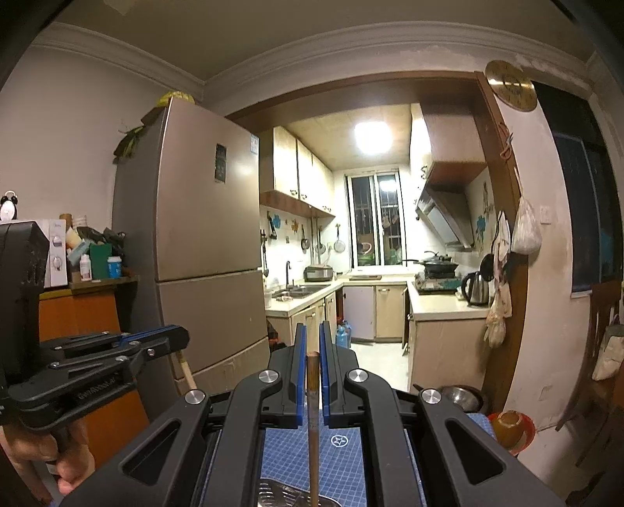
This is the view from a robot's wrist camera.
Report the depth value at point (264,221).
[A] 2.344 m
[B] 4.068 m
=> A
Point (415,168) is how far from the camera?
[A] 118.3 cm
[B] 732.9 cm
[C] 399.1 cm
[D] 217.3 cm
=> D
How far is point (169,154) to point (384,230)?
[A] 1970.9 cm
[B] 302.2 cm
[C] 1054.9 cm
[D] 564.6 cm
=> B
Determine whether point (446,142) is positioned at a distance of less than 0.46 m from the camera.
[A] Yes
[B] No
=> B
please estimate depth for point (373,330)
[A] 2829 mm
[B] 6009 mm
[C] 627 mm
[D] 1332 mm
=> A
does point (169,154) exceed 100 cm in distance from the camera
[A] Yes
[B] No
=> B
